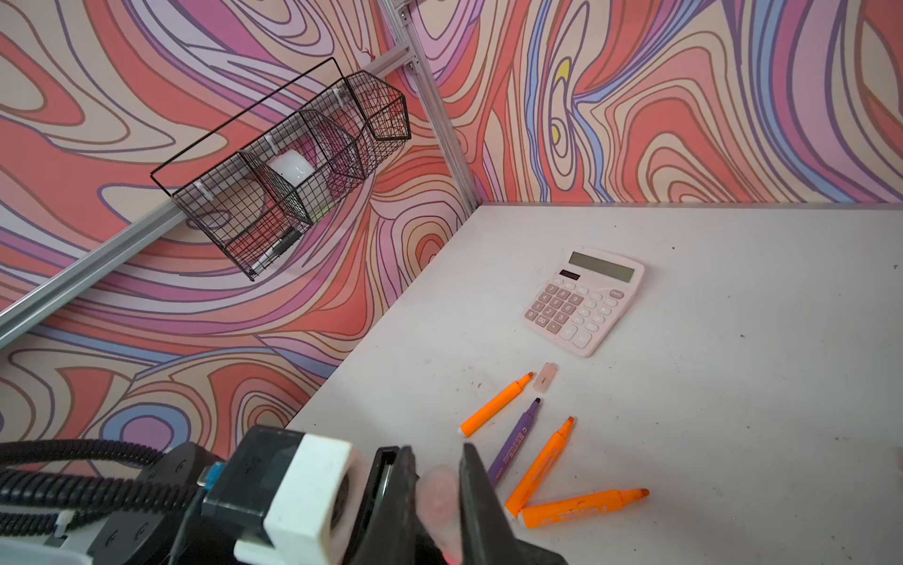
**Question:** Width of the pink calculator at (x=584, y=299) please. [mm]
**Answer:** 149

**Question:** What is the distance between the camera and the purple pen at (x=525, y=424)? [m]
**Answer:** 0.379

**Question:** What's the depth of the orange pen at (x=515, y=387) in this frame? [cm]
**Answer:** 42.0

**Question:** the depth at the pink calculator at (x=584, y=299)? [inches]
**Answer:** 17.7

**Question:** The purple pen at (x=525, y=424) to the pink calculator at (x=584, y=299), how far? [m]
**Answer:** 0.188

